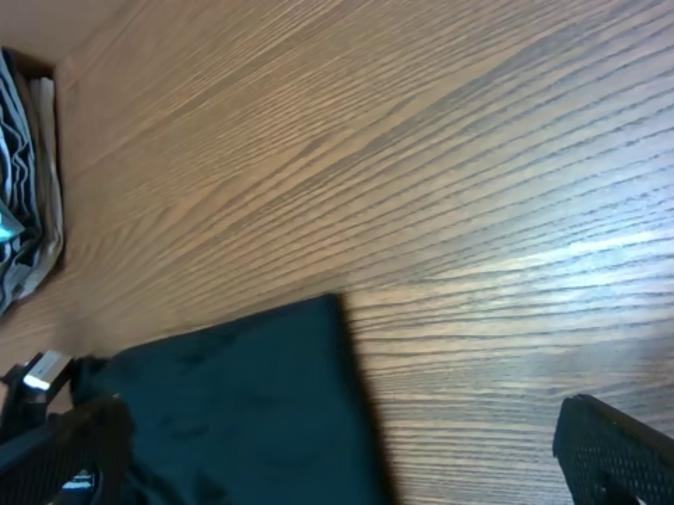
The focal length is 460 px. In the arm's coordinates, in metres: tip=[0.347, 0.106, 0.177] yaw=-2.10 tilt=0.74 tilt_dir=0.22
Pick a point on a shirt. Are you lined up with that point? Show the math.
Shirt: pixel (236, 407)
Going straight down, the gripper lands at: (522, 339)
Offset right in the picture ≈ -0.210 m
Offset up in the picture ≈ -0.064 m
Picture right, in the arm's axes = (cos(yaw), sin(yaw)) = (cos(-2.10), sin(-2.10)) = (-0.505, -0.863)
Picture up, in the arm's axes = (-sin(yaw), cos(yaw)) = (0.863, -0.505)
Move = offset right * picture right + offset up * picture up = -0.210 * (-0.505, -0.863) + (-0.064) * (0.863, -0.505) = (0.051, 0.214) m
Target = tip + move = (0.347, 0.106) + (0.051, 0.214) = (0.398, 0.320) m
Distance to move = sqrt(0.051^2 + 0.214^2) = 0.220 m
Lined up (within 0.02 m)? 0.220 >= 0.02, so no
